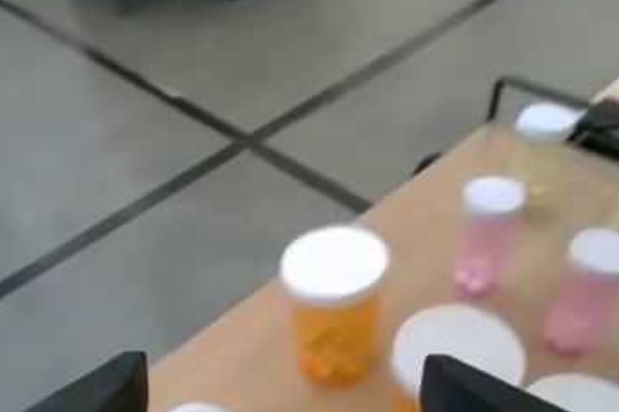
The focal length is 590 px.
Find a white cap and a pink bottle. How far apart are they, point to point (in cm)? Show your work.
White cap: pixel (334, 264), depth: about 24.8 cm
Pink bottle: pixel (605, 255), depth: about 24.4 cm
Difference in the image plane: about 11.3 cm
Depth difference = 24.8 - 24.4 = 0.4 cm
Distance = sqrt(difference in the image plane^2 + depth difference^2) = sqrt(11.3^2 + 0.4^2) = 11.3 cm
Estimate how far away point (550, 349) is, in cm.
28.9
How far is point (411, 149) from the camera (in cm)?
201.2
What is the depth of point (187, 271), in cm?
175.0
